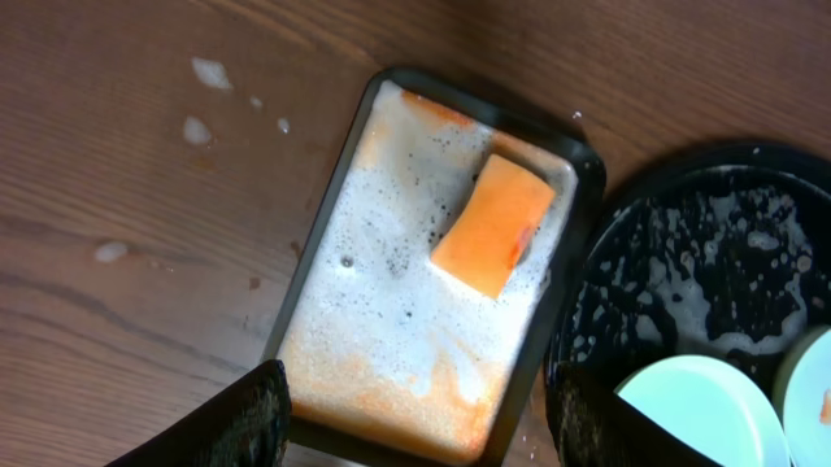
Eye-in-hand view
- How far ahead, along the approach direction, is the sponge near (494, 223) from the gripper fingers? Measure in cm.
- The sponge near (494, 223): 21cm.
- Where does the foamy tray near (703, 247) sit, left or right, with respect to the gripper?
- The foamy tray near (703, 247)? right.
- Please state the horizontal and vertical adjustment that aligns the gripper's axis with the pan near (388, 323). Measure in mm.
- The gripper should go 22mm to the left and 129mm down.
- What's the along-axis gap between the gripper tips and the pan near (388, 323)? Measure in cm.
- Estimated 19cm.
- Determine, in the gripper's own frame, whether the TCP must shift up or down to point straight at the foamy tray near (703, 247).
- You'd move down.
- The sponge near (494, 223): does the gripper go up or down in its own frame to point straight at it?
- You'd move down.
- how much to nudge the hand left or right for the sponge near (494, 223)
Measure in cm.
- For the sponge near (494, 223): 5cm to the right.
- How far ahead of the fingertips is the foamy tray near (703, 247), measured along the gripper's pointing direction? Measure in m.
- Around 0.24m forward.
